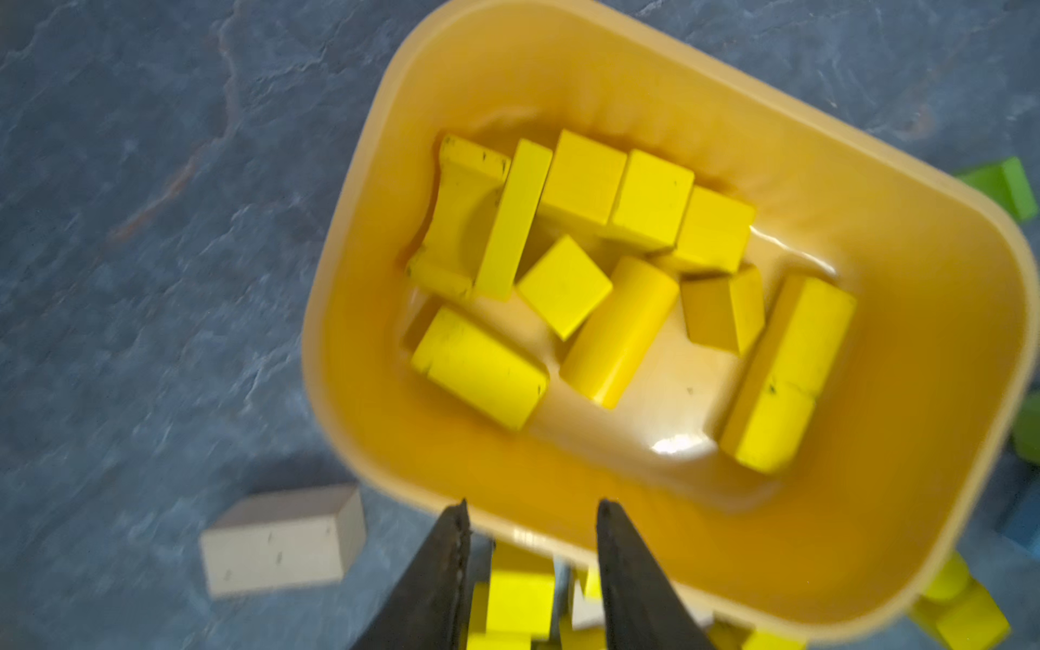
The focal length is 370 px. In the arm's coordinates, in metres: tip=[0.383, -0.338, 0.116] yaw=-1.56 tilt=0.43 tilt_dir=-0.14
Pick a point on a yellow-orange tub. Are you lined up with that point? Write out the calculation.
Yellow-orange tub: pixel (359, 225)
Going straight down, the gripper lands at: (513, 426)
Gap right in the picture ≈ -0.053 m
Gap up in the picture ≈ 0.079 m
Picture right, in the arm's axes = (cos(yaw), sin(yaw)) = (cos(-1.56), sin(-1.56)) = (0.011, -1.000)
Picture up, in the arm's axes = (-sin(yaw), cos(yaw)) = (1.000, 0.011)
Move = gap right × picture right + gap up × picture up = -0.053 × (0.011, -1.000) + 0.079 × (1.000, 0.011) = (0.078, 0.054) m
Goal = tip + move = (0.383, -0.338) + (0.078, 0.054) = (0.461, -0.284) m
Length of the move = √(0.078² + 0.054²) = 0.095 m
Lined up (within 0.02 m)? 0.095 ≥ 0.02, so no
